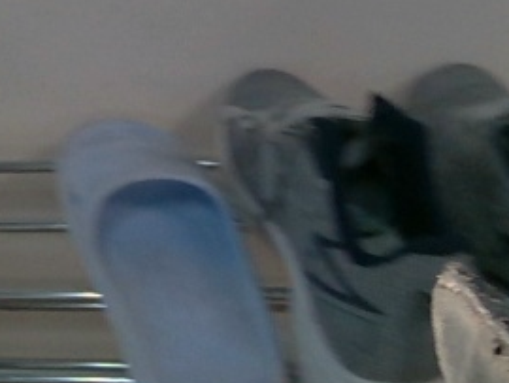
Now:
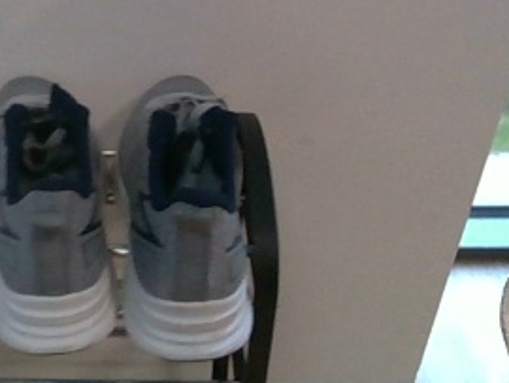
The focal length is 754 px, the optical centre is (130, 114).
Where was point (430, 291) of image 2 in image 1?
out of view
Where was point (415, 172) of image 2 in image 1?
out of view
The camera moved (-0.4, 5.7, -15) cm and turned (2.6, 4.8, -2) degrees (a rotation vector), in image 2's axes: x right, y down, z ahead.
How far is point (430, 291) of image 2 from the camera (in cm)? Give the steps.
Same point in image 1: out of view, so can't triangulate
Depth: about 78.5 cm
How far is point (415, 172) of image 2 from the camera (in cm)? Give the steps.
Same point in image 1: out of view, so can't triangulate
Depth: about 70.5 cm
